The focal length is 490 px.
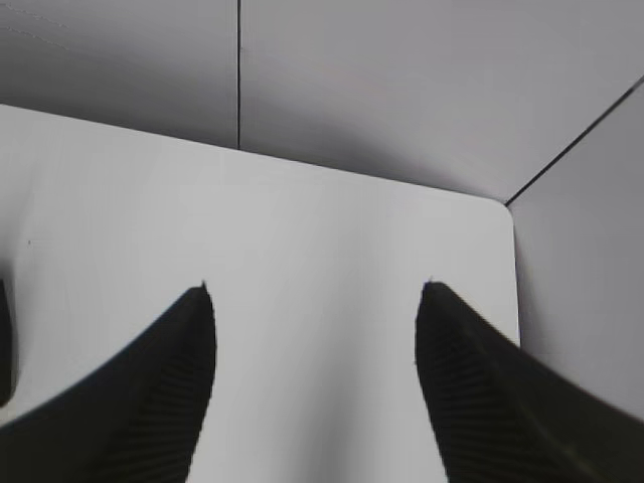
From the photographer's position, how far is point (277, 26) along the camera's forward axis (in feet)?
1.779

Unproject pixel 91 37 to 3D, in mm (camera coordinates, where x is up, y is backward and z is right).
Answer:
(225, -604, -283)

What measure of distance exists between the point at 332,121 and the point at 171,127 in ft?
0.846

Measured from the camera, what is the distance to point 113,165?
1.896 feet

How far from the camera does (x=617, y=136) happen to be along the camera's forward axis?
19.25 inches

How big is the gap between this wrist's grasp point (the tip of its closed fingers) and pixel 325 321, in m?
0.424

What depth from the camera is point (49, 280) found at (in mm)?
519

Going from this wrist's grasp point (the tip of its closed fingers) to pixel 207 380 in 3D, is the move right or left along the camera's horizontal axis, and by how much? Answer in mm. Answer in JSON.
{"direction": "left", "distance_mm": 25}

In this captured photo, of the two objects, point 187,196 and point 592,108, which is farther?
point 187,196

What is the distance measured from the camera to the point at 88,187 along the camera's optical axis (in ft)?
1.848

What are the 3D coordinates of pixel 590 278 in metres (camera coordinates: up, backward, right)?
(-0.058, -0.527, 0.282)

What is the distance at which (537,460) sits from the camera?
2.51 inches

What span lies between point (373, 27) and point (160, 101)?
0.340 metres

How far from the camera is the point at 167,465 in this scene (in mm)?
85

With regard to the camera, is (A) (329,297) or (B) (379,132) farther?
(B) (379,132)

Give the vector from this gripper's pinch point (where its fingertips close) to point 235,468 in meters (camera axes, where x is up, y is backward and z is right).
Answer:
(-0.207, -0.351, -0.083)

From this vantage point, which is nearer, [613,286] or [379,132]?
[613,286]

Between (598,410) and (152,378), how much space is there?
0.067 m

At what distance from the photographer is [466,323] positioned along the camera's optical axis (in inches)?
3.85

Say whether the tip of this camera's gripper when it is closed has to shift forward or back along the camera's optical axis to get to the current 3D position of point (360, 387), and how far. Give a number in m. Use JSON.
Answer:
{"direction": "forward", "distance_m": 0.393}

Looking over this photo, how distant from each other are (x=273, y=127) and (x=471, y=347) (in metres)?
0.647

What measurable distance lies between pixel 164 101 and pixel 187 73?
0.079m

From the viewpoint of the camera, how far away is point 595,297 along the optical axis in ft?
1.699

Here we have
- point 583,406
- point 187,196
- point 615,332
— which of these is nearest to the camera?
point 583,406

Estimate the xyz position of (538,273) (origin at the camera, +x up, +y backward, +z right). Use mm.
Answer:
(-61, -609, 263)

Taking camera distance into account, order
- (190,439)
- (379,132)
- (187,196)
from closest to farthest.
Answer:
1. (190,439)
2. (187,196)
3. (379,132)

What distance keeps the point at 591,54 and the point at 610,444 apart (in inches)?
19.05
